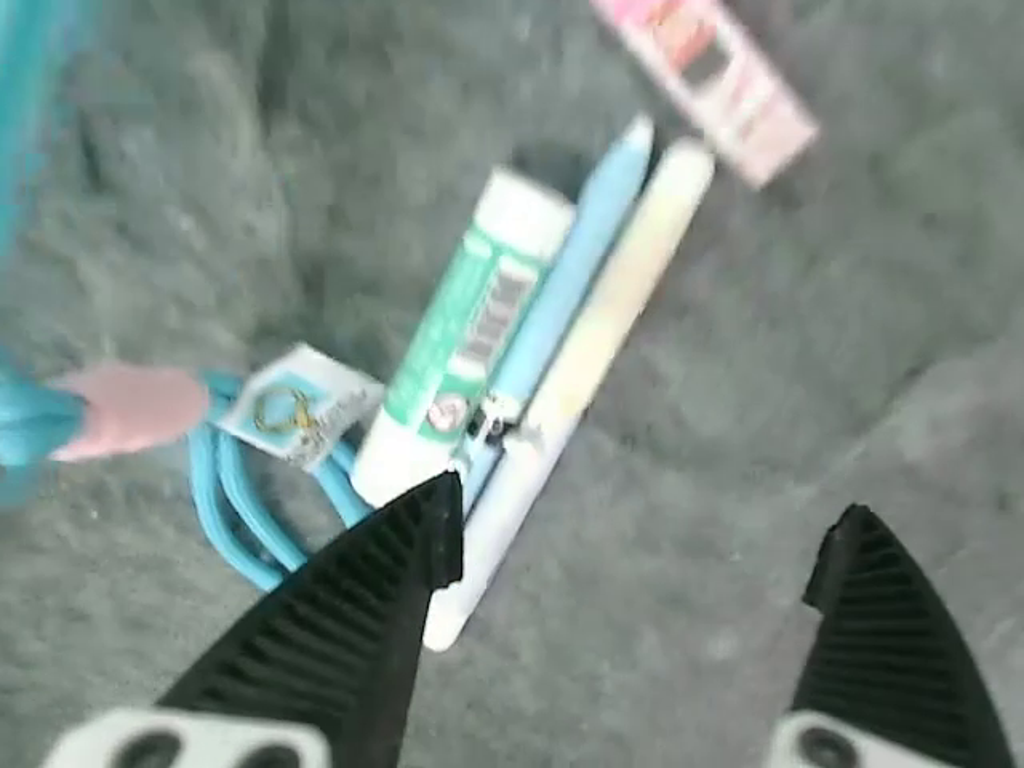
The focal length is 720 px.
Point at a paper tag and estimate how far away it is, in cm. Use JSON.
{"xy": [308, 399], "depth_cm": 17.3}
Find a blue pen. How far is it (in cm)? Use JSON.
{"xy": [613, 188], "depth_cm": 15.8}
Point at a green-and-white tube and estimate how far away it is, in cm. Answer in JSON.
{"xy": [503, 260], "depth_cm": 15.8}
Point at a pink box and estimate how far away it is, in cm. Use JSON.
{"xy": [692, 44], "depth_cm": 14.2}
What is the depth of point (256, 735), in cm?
7.4
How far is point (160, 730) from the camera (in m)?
0.07
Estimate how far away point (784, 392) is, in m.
0.18
